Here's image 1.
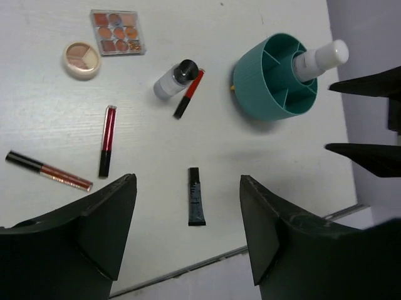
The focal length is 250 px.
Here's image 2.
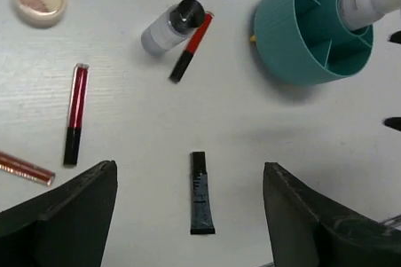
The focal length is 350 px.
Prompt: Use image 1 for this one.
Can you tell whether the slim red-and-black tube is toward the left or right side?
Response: left

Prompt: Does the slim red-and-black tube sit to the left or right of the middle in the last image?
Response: left

